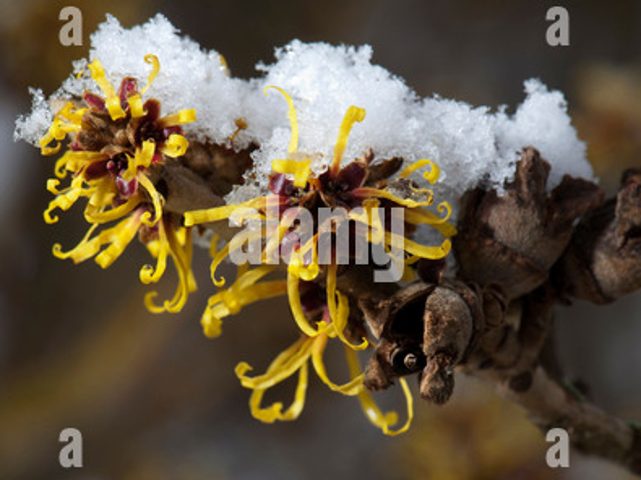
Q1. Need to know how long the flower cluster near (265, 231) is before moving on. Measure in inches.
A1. 2.0

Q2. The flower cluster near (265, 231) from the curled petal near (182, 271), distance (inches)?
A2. 0.6

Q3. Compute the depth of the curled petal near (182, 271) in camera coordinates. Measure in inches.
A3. 5.1

